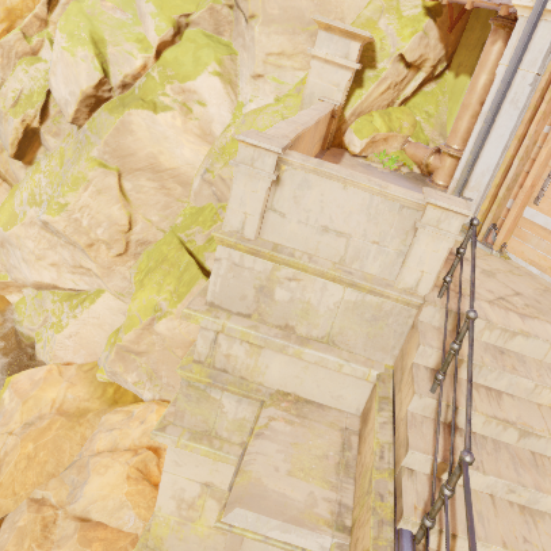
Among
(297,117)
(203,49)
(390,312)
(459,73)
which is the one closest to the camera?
(390,312)

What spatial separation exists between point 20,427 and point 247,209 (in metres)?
10.1

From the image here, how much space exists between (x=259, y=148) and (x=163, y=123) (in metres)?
7.85

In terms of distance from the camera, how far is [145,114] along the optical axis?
11221 millimetres

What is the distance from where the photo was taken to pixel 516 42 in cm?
605

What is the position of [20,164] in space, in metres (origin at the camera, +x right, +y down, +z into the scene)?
(-7.86, -3.59, 14.68)

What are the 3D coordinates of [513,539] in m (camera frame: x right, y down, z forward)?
(1.92, 2.10, 3.41)

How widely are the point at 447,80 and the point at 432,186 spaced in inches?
128

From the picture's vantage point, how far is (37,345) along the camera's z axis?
15.1 meters

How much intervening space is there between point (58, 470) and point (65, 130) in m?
8.94

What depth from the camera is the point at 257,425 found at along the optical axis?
5.37 metres

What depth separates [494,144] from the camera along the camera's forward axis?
6.55m

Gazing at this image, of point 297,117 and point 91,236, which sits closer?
point 297,117

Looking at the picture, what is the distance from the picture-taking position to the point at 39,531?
389 inches

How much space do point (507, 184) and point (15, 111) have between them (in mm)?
13415

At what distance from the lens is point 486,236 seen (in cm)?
679

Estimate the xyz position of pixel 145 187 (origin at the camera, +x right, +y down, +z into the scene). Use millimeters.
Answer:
(-3350, -2399, 11958)

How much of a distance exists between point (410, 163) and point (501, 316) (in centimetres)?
673

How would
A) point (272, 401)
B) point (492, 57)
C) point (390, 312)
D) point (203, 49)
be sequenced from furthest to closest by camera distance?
point (203, 49), point (492, 57), point (272, 401), point (390, 312)

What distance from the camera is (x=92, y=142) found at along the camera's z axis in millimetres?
11653

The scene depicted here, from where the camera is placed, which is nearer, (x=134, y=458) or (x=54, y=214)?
(x=134, y=458)

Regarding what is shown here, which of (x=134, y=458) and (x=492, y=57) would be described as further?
(x=134, y=458)

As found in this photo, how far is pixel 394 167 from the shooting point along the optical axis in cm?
994
